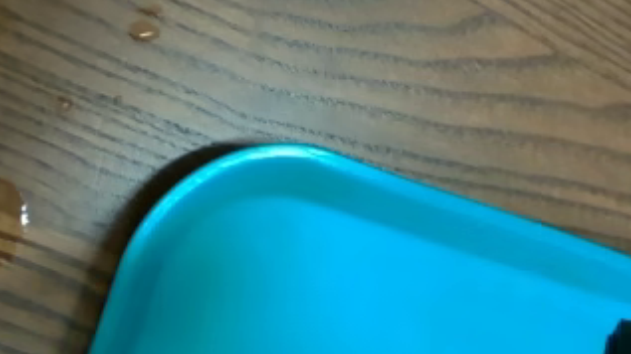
I'd like the distance from the camera to the point at x=251, y=275. A rough figure will do. Don't use digits. Answer: twenty centimetres
How far off is the point at x=494, y=72 from whoever took this picture? A rough figure will do. Don't use digits. Answer: twenty-three centimetres
Are the camera and the point at x=134, y=315 separated by more than 8.2 centimetres? Answer: yes
Using depth, how far is the point at x=190, y=211 from the point at x=321, y=319? A rough figure will do. Don't use digits. Answer: six centimetres
